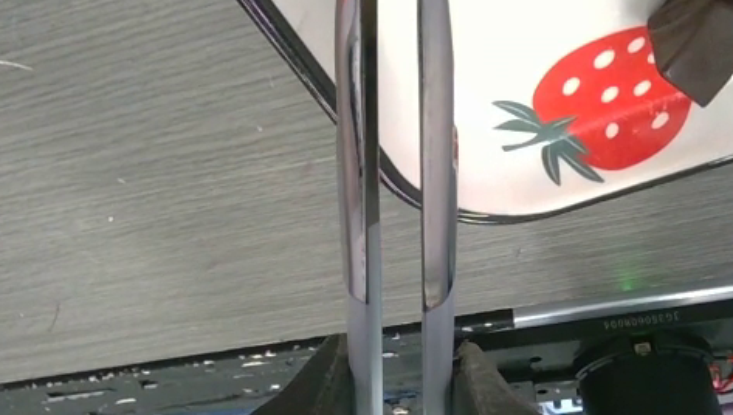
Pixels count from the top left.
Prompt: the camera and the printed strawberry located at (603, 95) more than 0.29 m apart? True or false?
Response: False.

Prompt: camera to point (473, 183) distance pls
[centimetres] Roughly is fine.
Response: 22 cm.

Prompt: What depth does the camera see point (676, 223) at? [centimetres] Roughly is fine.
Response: About 25 cm.

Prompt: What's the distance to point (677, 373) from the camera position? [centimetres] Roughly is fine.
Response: Looks like 29 cm.

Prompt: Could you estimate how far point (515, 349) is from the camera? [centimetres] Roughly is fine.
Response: Point (515, 349) sits about 32 cm away.

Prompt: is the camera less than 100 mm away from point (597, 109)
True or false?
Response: False.

